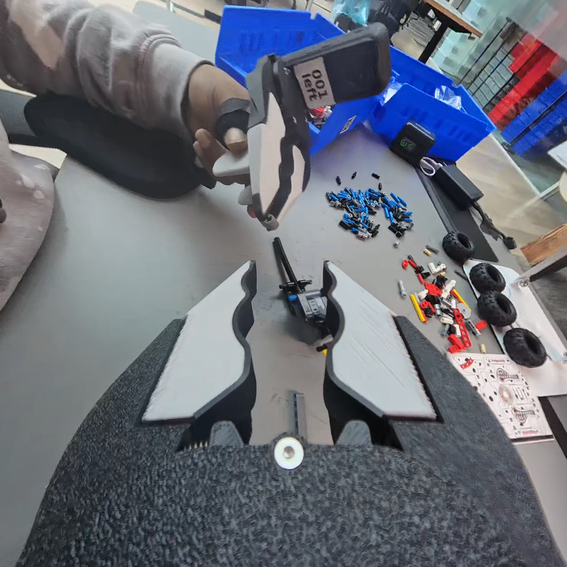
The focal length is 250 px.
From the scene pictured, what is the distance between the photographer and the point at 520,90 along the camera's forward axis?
3.618 metres

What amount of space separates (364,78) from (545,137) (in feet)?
16.763

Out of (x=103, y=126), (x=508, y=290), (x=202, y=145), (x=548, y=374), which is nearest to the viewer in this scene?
(x=202, y=145)

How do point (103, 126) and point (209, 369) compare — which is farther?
point (103, 126)

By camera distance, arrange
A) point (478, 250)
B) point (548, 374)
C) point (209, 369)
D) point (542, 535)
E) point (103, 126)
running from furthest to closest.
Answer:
1. point (478, 250)
2. point (548, 374)
3. point (103, 126)
4. point (209, 369)
5. point (542, 535)

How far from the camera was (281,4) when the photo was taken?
10.289ft

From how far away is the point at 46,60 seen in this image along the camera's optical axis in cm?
26.0

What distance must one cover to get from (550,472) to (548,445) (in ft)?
0.112

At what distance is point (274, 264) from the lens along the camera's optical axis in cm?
30.0

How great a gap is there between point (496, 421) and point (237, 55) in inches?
22.30

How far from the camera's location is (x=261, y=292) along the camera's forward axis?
27.5cm

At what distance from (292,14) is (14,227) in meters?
0.562

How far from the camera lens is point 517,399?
320 millimetres

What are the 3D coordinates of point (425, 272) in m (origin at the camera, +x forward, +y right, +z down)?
(0.379, 0.216, -0.015)

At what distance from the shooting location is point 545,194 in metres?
3.012

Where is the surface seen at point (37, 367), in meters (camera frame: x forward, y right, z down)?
(0.183, -0.172, 0.059)

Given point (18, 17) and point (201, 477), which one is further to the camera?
point (18, 17)

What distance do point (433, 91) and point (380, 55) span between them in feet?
2.282

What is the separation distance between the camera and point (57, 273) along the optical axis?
0.218m

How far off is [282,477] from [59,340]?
0.729 ft

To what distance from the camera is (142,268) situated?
9.63 inches

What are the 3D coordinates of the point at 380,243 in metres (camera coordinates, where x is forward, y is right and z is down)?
(0.391, 0.151, -0.061)

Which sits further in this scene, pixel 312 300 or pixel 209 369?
pixel 312 300
